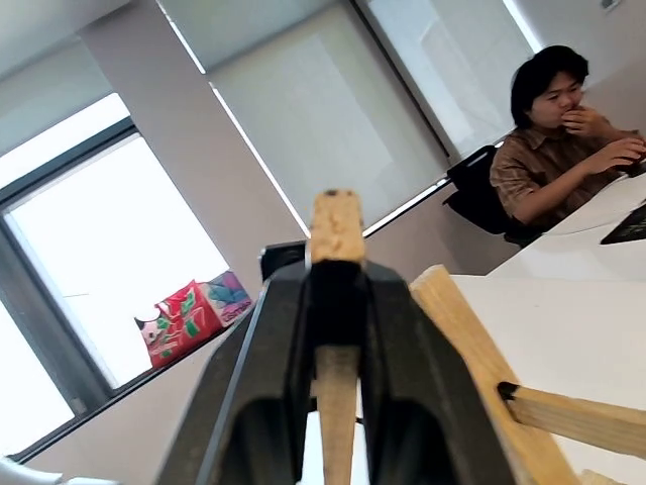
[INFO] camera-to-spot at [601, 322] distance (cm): 42
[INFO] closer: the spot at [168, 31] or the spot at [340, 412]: spot at [340, 412]
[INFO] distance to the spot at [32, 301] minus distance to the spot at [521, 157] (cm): 58
